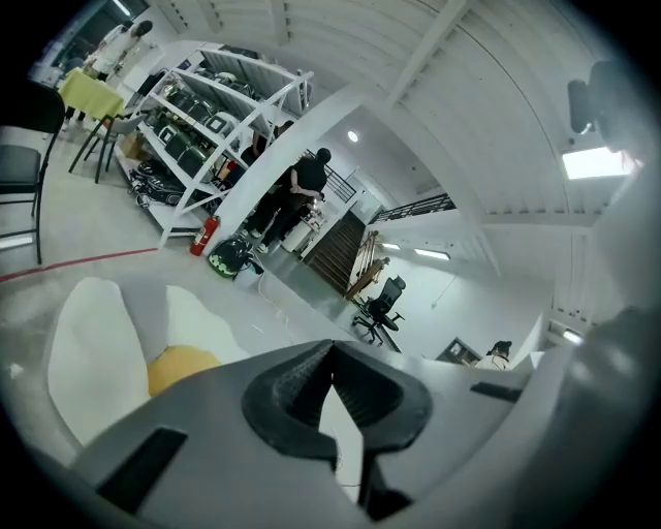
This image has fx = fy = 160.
What is the depth value of pixel <420, 242>? A rough figure will do. 4.3 m
Based on this photo, what's the distance between pixel <242, 193> and pixel <263, 175>? A rough figure will do. 0.3 m
Of the two, pixel <415, 312> and pixel <263, 175>, which one is farther back? pixel <415, 312>
From the camera's point of view, which is nearer: pixel <337, 287> or pixel <242, 193>? pixel <242, 193>
